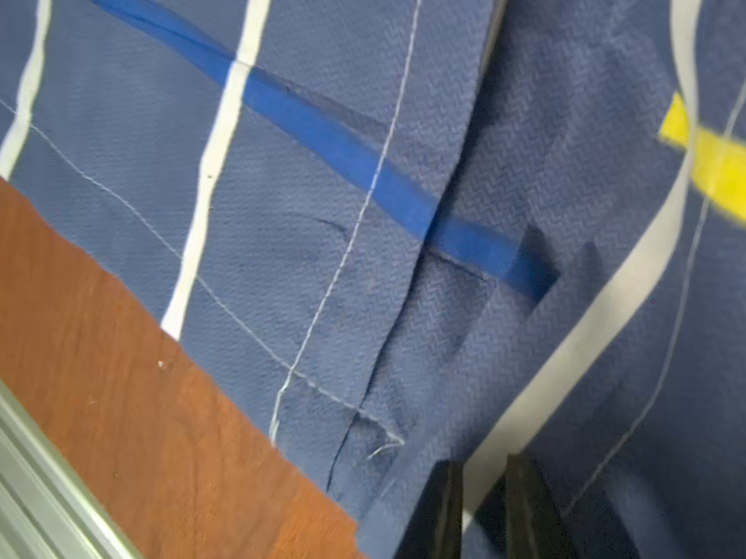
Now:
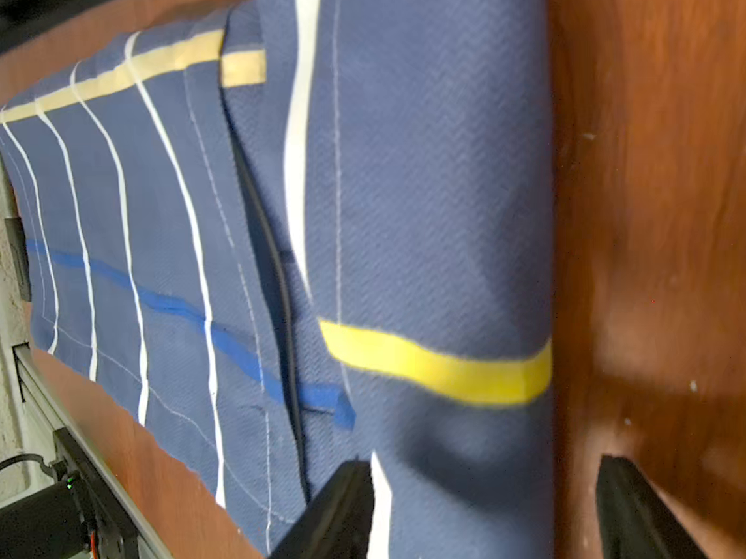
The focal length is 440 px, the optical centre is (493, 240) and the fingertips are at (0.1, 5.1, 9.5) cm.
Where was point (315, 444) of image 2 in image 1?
[427, 306]
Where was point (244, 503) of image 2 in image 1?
[236, 346]
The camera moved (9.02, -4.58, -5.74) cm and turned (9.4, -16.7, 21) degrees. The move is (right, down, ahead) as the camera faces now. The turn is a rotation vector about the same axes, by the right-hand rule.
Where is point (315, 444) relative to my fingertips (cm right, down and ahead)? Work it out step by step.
Same point in image 1: (427, 306)
Lens distortion: small
With the camera's turn undone = (427, 306) rotated by (-9.4, 16.7, -21) degrees = (597, 379)
Disparity in x = 597 - 315 = 282 px
Pixels from centre = 597 - 493 = 104 px
Depth = (focal length · move right - pixels from centre · move ahead) / disparity = (440 · 9.02 - 104 · (-5.74)) / 282 = (3968.8 - (-596.96)) / 282 = 4565.76 / 282 = 16.2 cm
Right of the camera ≈ -6.6 cm
Down from the camera ≈ 7.0 cm
Offset = (right, down, depth) - fingertips = (-6.6, 7.0, 16.2) - (0.1, 5.1, 9.5) = (-6.7, 1.9, 6.7) cm
Between the fingers? no
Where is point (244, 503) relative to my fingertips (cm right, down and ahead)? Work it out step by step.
Same point in image 1: (236, 346)
Lens distortion: small
With the camera's turn undone = (236, 346) rotated by (-9.4, 16.7, -21) degrees = (437, 471)
Disparity in x = 437 - 244 = 193 px
Pixels from centre = 437 - 493 = -56 px
Depth = (focal length · move right - pixels from centre · move ahead) / disparity = (440 · 9.02 - (-56) · (-5.74)) / 193 = (3968.8 - 321.44) / 193 = 3647.36 / 193 = 18.9 cm
Right of the camera ≈ -10.7 cm
Down from the camera ≈ 10.6 cm
Offset = (right, down, depth) - fingertips = (-10.7, 10.6, 18.9) - (0.1, 5.1, 9.5) = (-10.8, 5.5, 9.4) cm
Between the fingers? no
